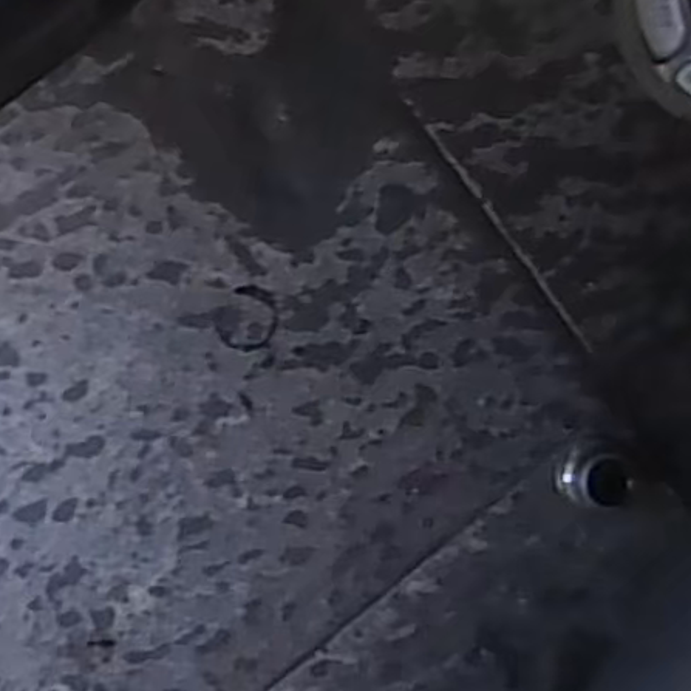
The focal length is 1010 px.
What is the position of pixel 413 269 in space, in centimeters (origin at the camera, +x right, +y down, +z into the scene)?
(2.9, -3.2, 43.1)

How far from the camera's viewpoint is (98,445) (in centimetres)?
41.2

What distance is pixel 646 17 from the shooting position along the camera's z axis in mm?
423

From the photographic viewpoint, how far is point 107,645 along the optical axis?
16.44 inches

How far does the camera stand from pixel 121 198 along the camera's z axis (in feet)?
1.335

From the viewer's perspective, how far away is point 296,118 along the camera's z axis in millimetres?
420

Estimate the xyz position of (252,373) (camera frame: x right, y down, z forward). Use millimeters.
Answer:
(-39, 11, 421)

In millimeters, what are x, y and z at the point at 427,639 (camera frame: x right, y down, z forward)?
(35, 125, 441)

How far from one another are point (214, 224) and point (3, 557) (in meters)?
0.158

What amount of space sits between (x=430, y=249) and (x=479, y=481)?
4.01 inches

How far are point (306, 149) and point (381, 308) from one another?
74 millimetres

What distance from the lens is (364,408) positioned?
42.9 cm

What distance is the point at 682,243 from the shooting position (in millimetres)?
454

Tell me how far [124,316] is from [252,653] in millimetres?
150

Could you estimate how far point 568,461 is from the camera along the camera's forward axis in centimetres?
44.2

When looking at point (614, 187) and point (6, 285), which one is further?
point (614, 187)

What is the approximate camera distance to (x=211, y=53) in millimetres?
413

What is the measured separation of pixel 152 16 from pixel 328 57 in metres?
0.075

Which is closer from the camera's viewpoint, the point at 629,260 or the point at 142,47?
the point at 142,47

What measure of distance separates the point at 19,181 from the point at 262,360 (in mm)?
122
